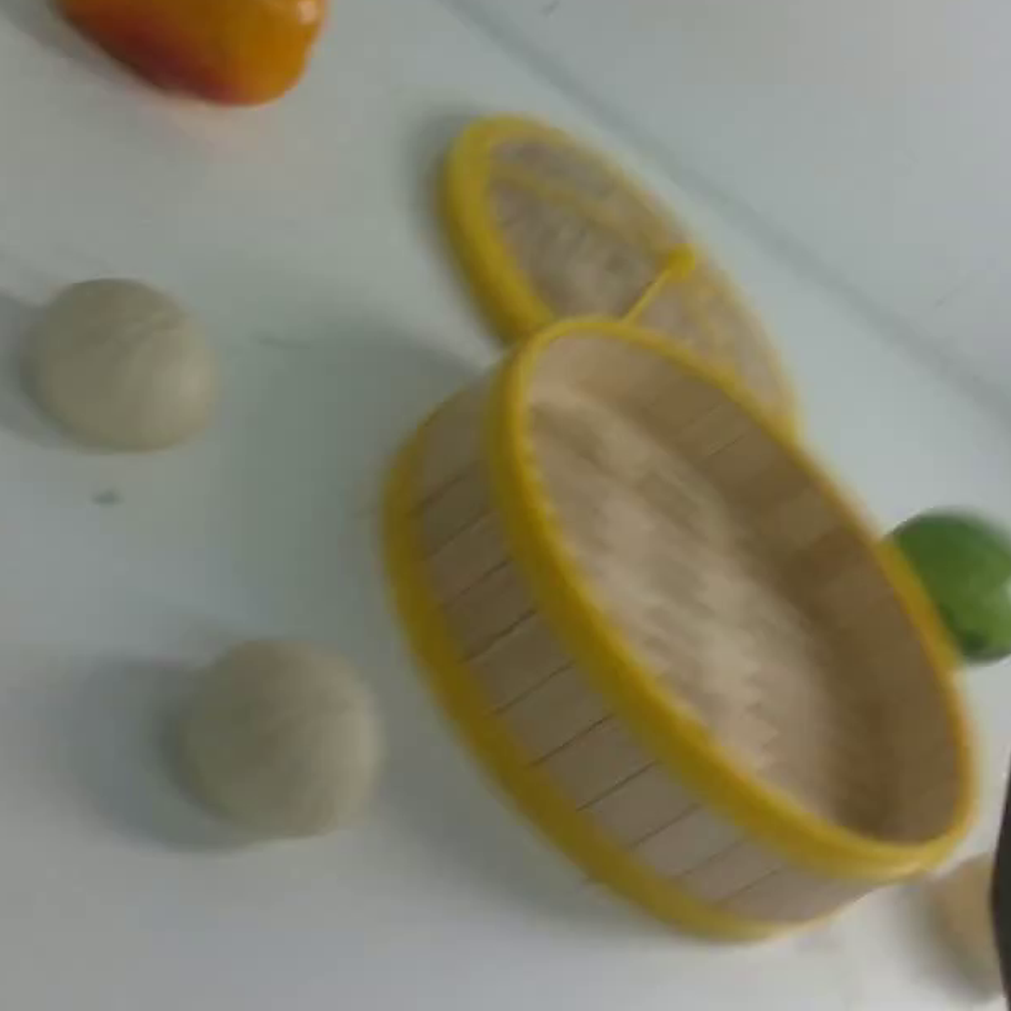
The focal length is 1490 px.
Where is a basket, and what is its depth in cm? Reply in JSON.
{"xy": [508, 667], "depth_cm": 42.1}
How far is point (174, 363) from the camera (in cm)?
41.2
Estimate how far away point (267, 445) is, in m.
0.48
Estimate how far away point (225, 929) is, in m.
0.36
